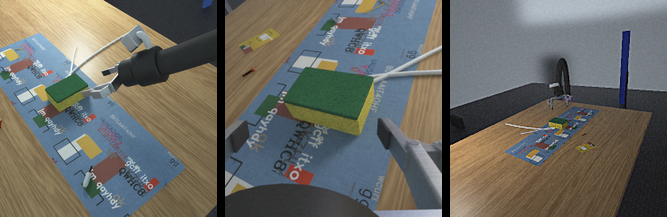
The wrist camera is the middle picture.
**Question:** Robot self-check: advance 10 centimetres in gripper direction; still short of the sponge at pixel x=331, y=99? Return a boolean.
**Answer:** false

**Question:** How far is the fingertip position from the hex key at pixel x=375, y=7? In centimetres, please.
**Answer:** 36.1 centimetres

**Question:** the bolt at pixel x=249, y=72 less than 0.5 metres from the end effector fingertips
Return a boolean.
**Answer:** true

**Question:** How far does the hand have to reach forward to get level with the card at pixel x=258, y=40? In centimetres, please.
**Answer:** 31.9 centimetres

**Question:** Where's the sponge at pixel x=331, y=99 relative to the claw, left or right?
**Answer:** right

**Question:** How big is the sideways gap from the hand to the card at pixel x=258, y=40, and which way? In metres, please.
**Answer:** left: 0.139 metres

